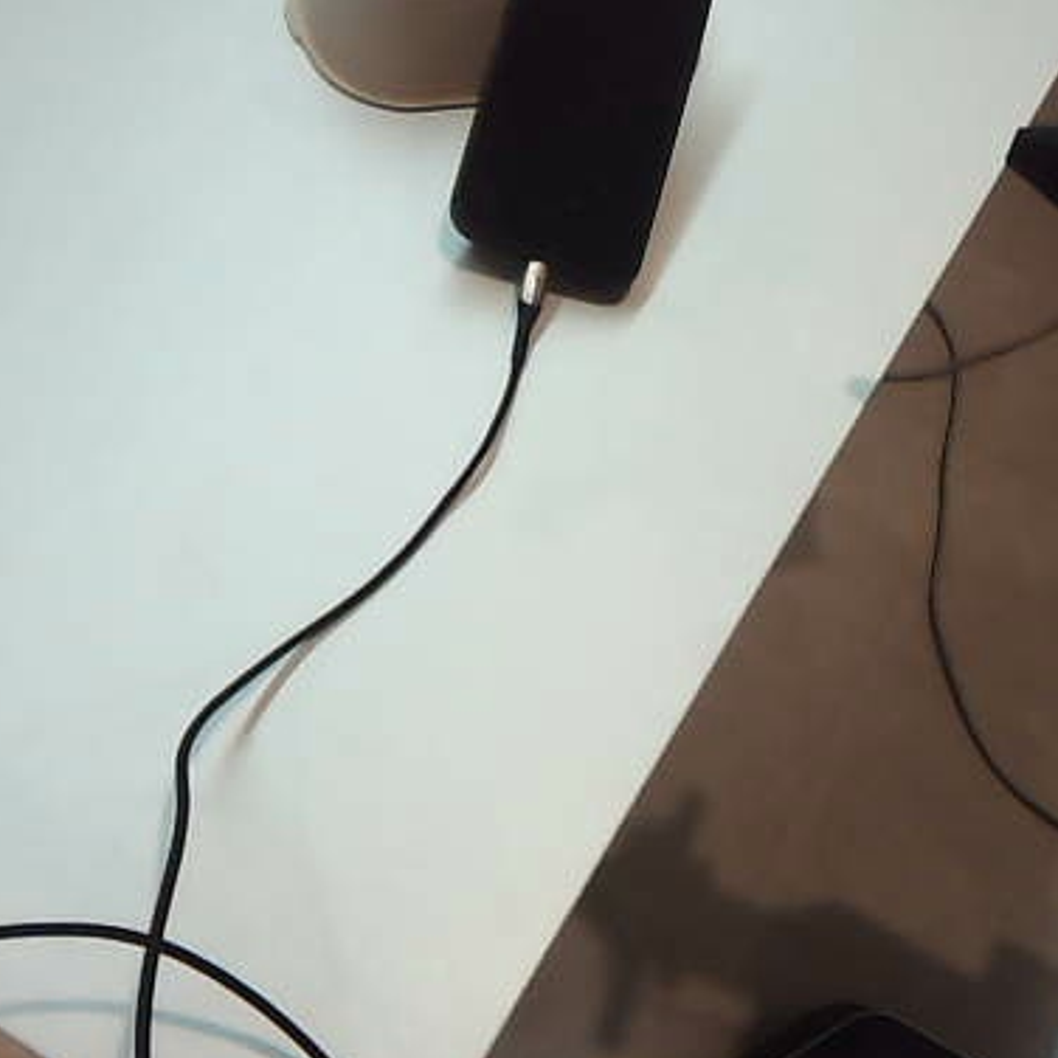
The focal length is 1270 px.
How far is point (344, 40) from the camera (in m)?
0.55
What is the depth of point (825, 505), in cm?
142.0
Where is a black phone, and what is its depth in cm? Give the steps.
Pixel: (583, 99)
Edges: (487, 80), (677, 132)
Size in pixels = sqrt((677 - 487)**2 + (132 - 80)**2) = 197 px
Physical size ~ 8.1 cm
Depth = focal length * physical size / size in pixels = 1270 * 8.1 / 197 = 52.2 cm
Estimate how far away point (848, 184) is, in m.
0.60
